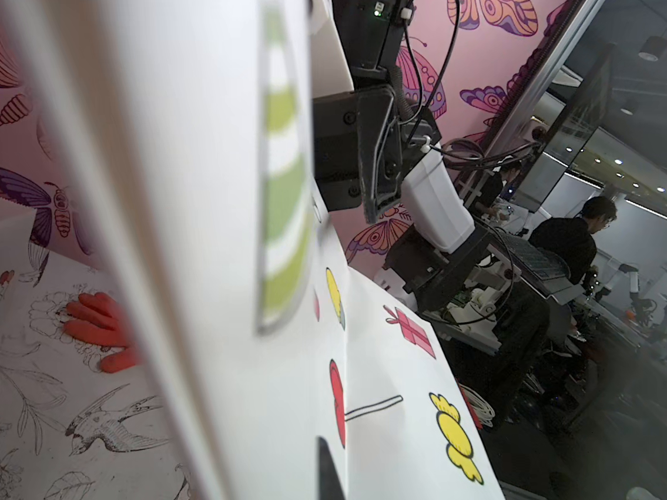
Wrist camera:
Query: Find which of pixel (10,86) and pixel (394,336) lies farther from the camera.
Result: That's pixel (10,86).
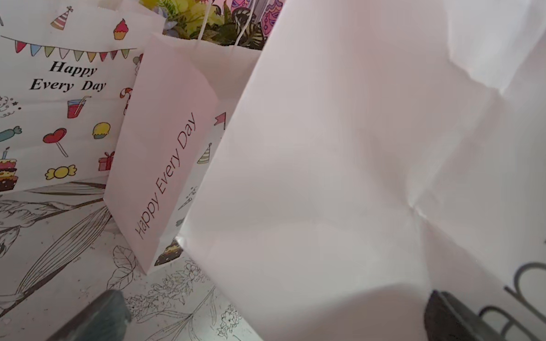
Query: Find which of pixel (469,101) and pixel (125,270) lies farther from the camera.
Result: That's pixel (125,270).
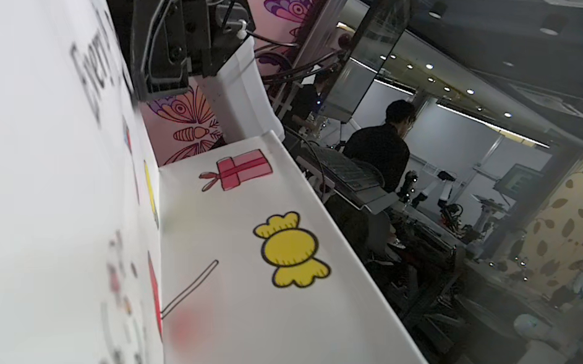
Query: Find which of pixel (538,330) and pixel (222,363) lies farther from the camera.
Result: That's pixel (538,330).
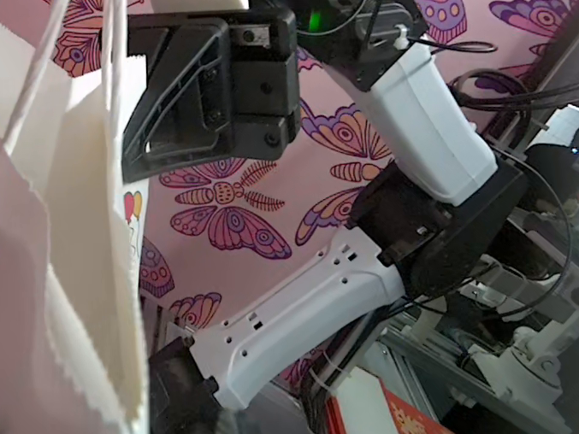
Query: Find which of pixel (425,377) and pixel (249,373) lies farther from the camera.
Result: That's pixel (425,377).
